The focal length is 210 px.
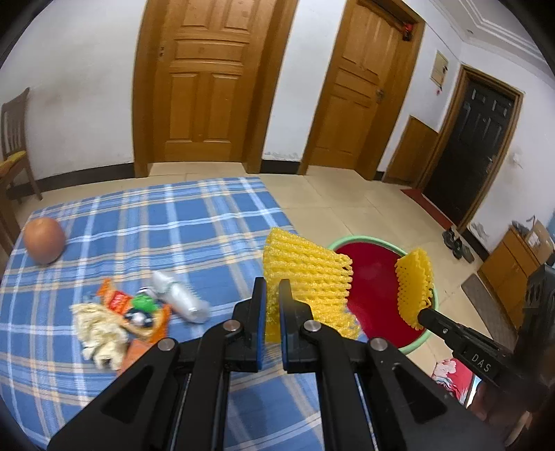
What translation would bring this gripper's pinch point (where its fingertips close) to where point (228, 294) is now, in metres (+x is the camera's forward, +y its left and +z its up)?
(0.104, 0.054, -0.040)

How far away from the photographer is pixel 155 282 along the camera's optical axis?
7.63 inches

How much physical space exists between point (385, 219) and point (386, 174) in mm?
926

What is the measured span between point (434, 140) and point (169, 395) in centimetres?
311.9

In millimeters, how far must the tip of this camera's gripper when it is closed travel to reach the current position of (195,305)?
96

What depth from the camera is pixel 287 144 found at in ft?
5.225

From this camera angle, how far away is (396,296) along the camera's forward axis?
0.408 m

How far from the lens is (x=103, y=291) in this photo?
0.581ft

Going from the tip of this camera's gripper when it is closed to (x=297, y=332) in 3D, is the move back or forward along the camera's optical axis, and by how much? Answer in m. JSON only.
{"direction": "back", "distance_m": 0.053}

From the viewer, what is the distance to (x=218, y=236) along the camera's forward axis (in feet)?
0.977

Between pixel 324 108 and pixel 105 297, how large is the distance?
1749 mm

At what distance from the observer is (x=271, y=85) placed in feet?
3.990

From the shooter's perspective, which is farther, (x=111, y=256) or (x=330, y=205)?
(x=330, y=205)

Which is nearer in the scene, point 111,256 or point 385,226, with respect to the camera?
point 111,256

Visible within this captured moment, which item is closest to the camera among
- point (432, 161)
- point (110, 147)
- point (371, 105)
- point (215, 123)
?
point (110, 147)

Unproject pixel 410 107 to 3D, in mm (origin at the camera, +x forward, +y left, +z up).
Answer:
(1635, -1428, 1291)

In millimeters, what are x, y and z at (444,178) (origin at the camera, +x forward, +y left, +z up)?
(2084, -2222, 670)

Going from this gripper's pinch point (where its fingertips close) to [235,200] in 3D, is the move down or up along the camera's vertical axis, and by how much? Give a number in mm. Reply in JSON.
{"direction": "up", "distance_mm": 87}

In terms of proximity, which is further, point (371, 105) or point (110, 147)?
point (371, 105)

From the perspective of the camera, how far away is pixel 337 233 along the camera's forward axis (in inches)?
51.75

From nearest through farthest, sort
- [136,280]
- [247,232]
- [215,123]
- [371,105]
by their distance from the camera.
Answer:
[136,280]
[247,232]
[215,123]
[371,105]

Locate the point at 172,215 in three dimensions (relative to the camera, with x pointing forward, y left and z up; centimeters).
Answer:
(31.2, 16.3, 2.3)

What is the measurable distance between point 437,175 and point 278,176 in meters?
2.220

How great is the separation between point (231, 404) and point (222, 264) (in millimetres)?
169

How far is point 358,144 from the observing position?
2.077m

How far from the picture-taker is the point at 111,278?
20.4 cm

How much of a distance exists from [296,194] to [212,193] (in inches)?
48.83
